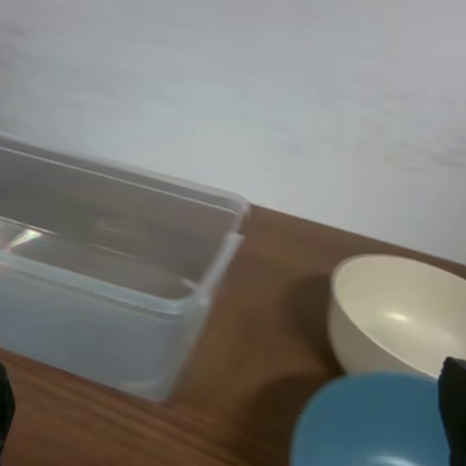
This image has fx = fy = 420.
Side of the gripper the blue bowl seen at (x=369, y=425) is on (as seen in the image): right
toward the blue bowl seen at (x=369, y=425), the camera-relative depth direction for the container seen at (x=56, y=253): closer
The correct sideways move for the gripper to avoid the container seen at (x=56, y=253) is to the right.
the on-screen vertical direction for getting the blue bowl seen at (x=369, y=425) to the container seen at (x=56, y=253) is up
